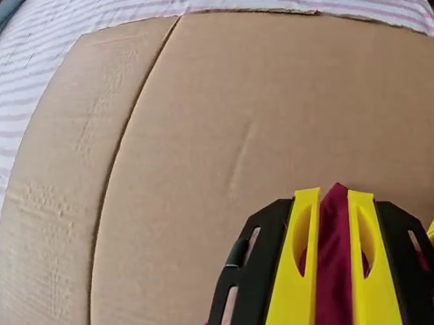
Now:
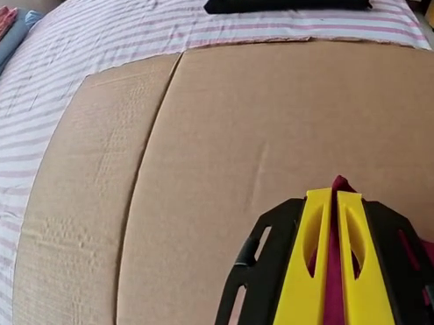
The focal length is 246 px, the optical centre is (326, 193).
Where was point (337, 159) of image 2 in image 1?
[327, 147]
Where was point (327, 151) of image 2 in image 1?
[318, 137]
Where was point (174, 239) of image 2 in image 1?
[150, 216]
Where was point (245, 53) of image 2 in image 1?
[245, 24]
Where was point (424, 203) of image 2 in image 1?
[415, 205]
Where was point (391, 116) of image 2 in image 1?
[392, 106]
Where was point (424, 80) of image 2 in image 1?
[432, 72]
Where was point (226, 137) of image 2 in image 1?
[213, 112]
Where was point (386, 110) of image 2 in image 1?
[387, 100]
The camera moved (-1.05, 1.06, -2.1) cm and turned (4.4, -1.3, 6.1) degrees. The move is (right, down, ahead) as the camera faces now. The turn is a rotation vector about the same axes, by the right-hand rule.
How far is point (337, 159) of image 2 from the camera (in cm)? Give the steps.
In image 1: (327, 147)
Lens distortion: small
With the camera's turn undone = (327, 147) rotated by (-4.4, 1.3, -6.1) degrees = (329, 166)
Disparity in x = 329 - 337 = -8 px, too small to triangulate
Depth ~ 31.8 cm
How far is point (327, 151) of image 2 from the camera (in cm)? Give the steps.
In image 1: (318, 137)
Lens distortion: small
With the camera's turn undone = (318, 137) rotated by (-4.4, 1.3, -6.1) degrees = (319, 157)
Disparity in x = 319 - 327 = -8 px, too small to triangulate
Depth ~ 32.2 cm
